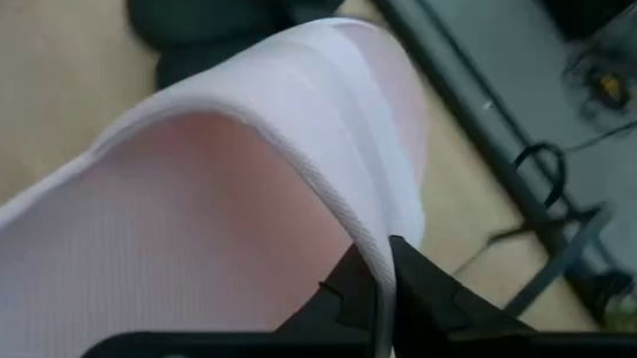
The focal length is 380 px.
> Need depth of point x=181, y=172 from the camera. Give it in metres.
0.12 m
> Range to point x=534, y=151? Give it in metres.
1.46 m
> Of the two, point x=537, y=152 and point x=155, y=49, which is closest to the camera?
point x=155, y=49
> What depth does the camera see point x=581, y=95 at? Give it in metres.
1.94 m
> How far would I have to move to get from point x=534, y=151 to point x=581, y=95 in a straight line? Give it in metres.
0.81 m
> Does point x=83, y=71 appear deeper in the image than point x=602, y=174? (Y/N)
N
